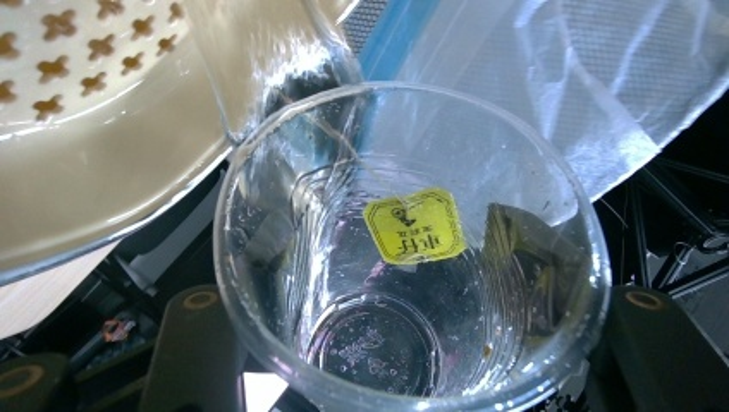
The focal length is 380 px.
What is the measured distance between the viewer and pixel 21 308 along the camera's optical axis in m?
0.271

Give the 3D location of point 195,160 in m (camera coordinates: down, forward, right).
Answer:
(-0.014, 0.117, -0.053)

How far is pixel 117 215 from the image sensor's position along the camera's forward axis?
0.348 feet

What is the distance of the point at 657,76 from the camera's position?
6.98 inches

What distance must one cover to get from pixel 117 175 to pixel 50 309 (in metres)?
0.289

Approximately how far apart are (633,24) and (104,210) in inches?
9.08

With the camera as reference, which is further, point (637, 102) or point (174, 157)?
point (637, 102)

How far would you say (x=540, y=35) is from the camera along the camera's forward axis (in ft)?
0.557

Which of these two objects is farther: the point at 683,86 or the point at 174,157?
the point at 683,86

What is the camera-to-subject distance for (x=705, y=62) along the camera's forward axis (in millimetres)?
177

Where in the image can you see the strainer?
[95,121]

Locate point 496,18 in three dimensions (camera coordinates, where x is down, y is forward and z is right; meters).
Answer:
(-0.085, 0.168, 0.060)

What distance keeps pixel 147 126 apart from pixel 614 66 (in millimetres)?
200

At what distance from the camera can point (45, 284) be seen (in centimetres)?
27.8

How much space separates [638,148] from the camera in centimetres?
18.2

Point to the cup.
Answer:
[410, 249]

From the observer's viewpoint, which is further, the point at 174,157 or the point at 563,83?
the point at 563,83

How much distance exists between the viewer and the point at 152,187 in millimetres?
111

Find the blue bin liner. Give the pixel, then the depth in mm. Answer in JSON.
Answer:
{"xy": [551, 78], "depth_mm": 176}

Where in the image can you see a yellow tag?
[413,225]

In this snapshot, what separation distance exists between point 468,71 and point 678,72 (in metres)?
0.099
